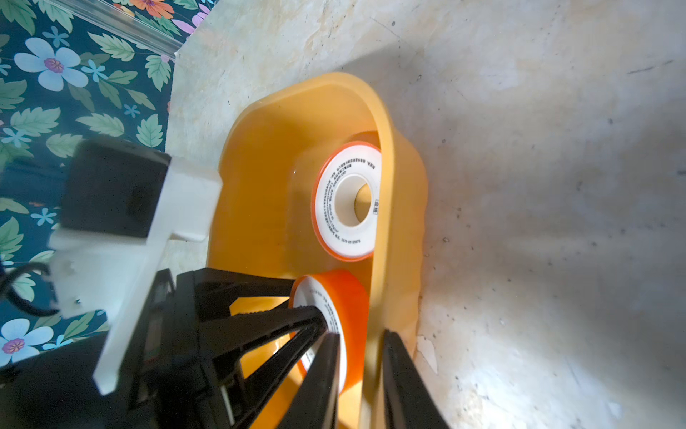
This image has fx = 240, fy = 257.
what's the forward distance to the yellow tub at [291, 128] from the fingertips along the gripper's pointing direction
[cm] 11.2 centimeters
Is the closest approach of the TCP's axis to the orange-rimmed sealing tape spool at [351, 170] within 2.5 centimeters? No
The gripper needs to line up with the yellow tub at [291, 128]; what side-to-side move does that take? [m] Left by 0.044 meters
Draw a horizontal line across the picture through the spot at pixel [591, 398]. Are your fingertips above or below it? Above
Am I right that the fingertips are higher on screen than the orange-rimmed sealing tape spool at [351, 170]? No
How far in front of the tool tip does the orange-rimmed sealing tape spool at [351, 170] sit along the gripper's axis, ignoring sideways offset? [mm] 81 millimeters
